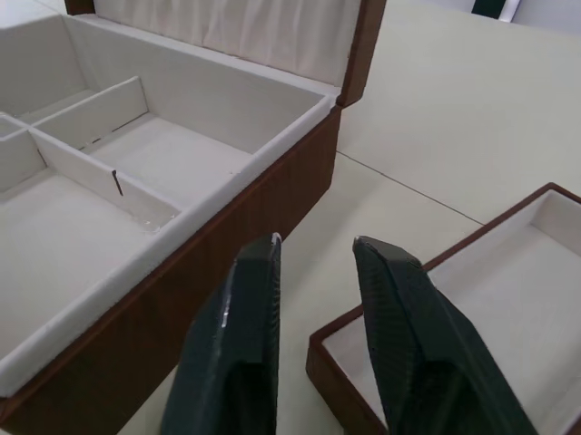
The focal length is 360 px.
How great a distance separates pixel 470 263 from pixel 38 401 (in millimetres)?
163

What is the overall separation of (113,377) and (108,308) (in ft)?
0.08

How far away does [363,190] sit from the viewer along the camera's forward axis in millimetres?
215

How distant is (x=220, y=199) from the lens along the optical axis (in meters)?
0.13

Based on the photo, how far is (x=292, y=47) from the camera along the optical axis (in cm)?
18.8

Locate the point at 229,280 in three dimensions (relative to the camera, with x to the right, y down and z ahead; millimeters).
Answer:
(-12, 13, 72)

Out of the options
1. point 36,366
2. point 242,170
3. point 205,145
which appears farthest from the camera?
point 205,145

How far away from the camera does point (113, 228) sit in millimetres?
176

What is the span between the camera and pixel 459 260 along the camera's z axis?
0.493 ft

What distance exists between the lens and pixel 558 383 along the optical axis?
12.4 cm

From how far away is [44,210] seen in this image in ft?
0.60

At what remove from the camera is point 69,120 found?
0.683ft

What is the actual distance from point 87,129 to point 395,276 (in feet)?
0.72

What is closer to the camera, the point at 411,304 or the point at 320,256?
the point at 411,304

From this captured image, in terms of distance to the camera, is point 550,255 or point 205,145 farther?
point 205,145

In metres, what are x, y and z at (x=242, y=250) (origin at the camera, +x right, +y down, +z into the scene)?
(-0.012, 0.008, 0.089)

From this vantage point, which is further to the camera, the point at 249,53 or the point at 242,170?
the point at 249,53

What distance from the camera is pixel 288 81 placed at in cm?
18.8

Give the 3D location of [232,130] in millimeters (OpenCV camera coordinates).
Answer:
(-35, -55, 223)

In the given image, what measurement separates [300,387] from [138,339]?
60mm

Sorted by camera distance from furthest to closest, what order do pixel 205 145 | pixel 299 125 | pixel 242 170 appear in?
pixel 205 145 > pixel 299 125 > pixel 242 170

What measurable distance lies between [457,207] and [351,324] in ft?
0.41
